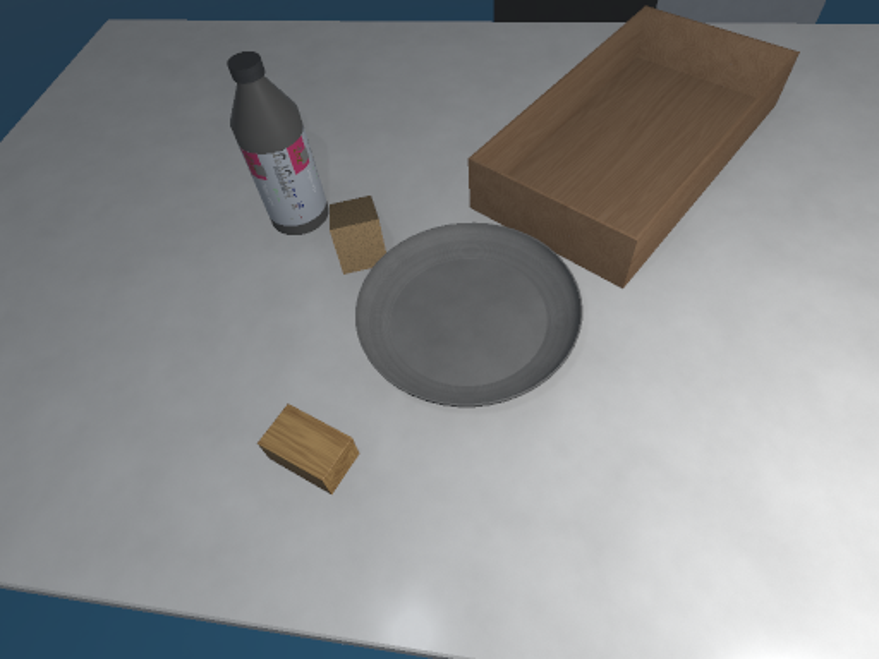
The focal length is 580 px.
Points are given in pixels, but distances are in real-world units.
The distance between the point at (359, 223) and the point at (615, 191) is 11.5 in.
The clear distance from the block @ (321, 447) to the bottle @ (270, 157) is 9.1 in.
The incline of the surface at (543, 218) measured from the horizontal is 90 degrees.
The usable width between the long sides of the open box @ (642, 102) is 7.4 in.
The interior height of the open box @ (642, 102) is 2.6 in.
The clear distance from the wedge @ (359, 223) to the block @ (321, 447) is 6.7 in.
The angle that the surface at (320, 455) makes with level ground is 0 degrees.
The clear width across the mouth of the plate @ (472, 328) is 8.3 in.
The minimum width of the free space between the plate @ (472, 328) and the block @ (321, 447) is 2.4 in.
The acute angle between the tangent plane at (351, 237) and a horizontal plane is 90 degrees.
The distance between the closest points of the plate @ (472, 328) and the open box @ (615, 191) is 0.6 in.
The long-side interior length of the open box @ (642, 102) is 14.0 in.
